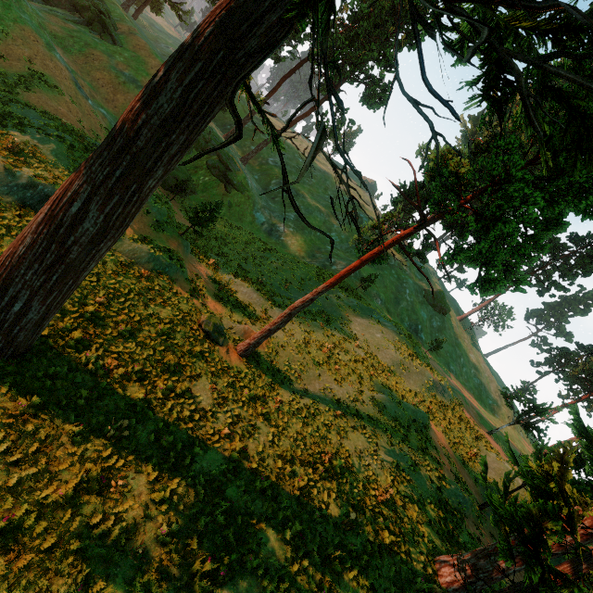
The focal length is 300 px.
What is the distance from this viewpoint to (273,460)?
36.2 feet

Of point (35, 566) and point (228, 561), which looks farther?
point (228, 561)

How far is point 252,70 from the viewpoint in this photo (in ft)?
14.9

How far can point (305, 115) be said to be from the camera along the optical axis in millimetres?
44719

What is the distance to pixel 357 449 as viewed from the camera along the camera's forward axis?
15.3 m

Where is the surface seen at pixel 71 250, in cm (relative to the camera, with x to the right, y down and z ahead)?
(-558, -114, 737)

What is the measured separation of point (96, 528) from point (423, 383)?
25.9 m

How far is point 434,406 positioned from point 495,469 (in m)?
6.61

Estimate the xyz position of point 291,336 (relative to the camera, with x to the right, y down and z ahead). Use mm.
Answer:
(-357, 2823, 20766)

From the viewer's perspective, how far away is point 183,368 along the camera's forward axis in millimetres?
12922

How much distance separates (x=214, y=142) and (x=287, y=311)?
31330 mm

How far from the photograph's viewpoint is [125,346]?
12.1 m

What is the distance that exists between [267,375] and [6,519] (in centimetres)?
1150

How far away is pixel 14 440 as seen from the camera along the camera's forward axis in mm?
7418

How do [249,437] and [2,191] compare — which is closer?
[249,437]

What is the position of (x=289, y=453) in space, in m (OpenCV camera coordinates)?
(-0.27, 6.14, 11.59)

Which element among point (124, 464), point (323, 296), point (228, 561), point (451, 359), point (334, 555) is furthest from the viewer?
point (451, 359)

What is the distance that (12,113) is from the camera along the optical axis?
55.8 ft

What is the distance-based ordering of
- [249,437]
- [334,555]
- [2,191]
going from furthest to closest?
[2,191] > [249,437] > [334,555]

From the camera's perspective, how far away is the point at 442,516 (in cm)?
1411

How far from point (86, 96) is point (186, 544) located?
3812 centimetres

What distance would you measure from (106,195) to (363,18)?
48670 millimetres

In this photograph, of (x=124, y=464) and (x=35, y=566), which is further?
(x=124, y=464)
